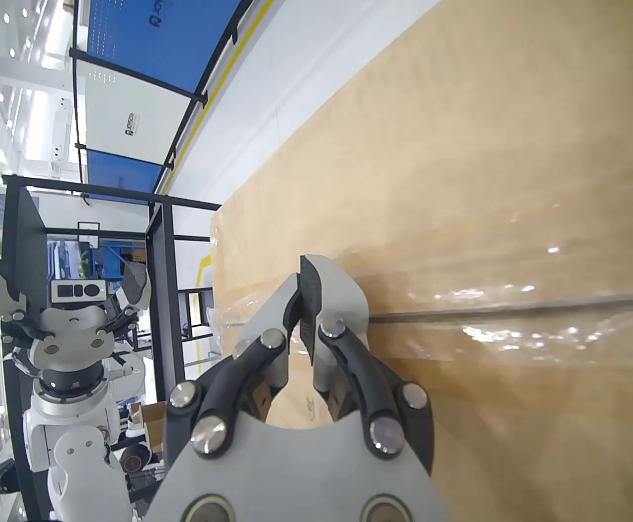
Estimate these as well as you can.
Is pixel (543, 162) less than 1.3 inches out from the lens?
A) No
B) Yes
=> A) No
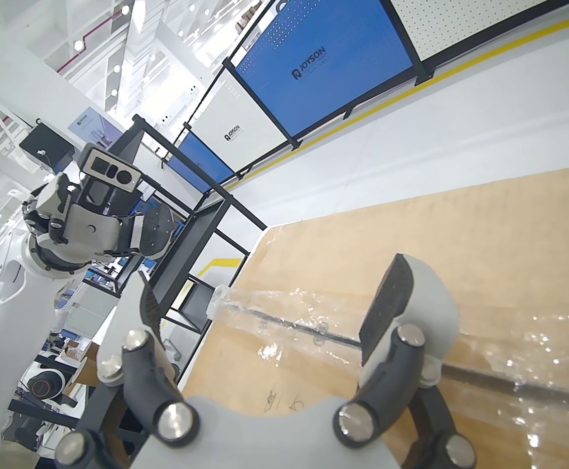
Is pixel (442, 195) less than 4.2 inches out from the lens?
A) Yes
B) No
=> B) No
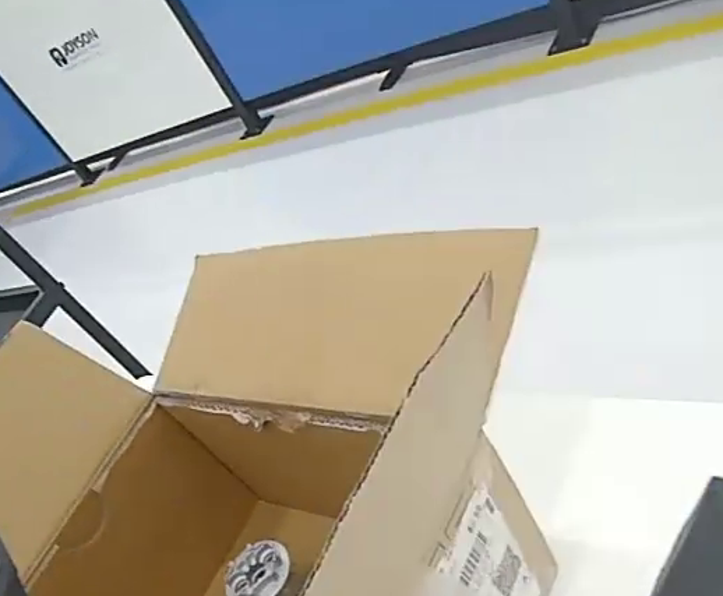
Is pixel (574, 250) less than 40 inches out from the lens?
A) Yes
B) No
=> B) No
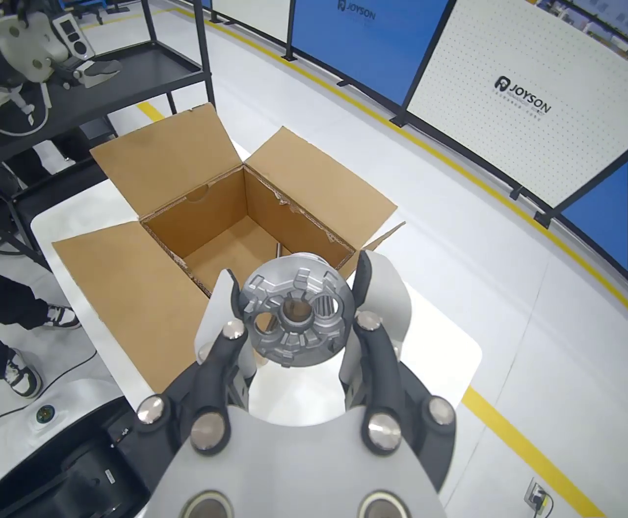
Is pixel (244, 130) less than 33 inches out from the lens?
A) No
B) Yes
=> A) No
